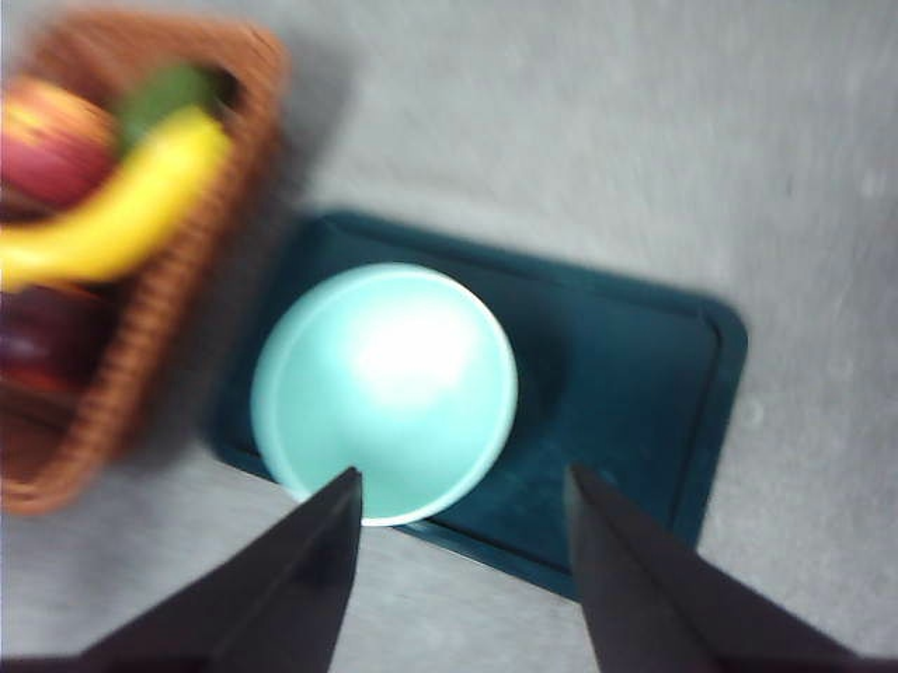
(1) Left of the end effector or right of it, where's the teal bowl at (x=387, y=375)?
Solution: left
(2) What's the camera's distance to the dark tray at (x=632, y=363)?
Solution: 32.5 cm
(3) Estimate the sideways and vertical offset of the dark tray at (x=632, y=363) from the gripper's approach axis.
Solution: 8.8 cm right, 6.0 cm down
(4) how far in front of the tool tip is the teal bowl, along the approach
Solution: 20.8 cm
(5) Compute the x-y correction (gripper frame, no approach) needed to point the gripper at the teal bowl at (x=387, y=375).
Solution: 4.0 cm left, 7.2 cm down
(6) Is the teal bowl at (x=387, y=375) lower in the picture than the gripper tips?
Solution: no
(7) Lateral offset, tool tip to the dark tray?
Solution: 8.8 cm right
